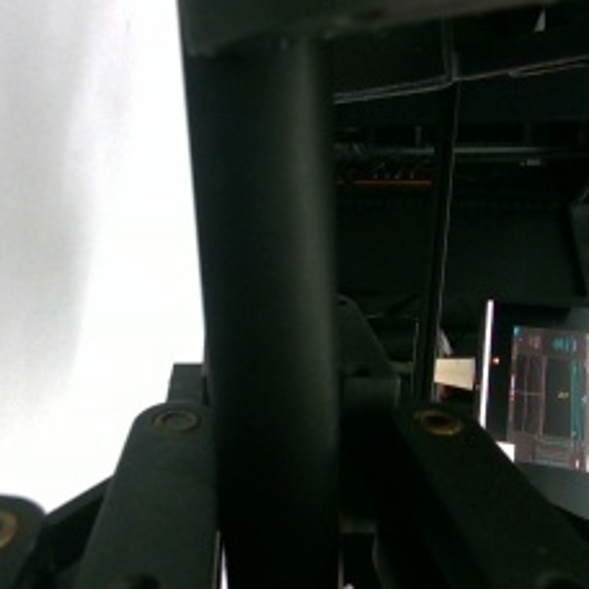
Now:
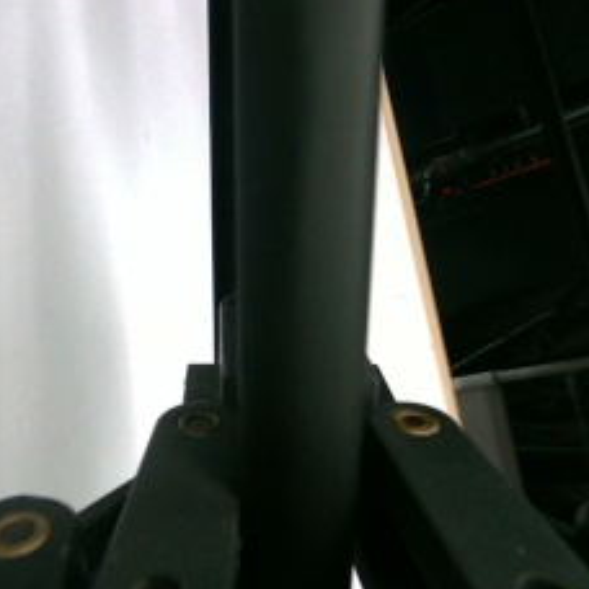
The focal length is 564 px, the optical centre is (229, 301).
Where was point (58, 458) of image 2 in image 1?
out of view
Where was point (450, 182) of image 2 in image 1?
[337, 170]
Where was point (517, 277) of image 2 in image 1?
[363, 276]
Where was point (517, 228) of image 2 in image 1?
[377, 233]
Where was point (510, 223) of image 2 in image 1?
[373, 226]
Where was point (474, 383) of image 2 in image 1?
hidden
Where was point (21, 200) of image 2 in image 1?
out of view
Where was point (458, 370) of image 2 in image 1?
hidden
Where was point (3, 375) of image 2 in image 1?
out of view
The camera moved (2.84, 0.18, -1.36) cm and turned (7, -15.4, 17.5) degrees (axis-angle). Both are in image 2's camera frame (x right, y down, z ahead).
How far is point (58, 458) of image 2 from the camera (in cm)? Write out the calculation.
Same point in image 1: out of view, so can't triangulate
Estimated depth ≈ 15.9 cm
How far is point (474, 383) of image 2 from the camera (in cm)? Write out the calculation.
Same point in image 1: hidden, so can't triangulate
Estimated depth ≈ 159.4 cm
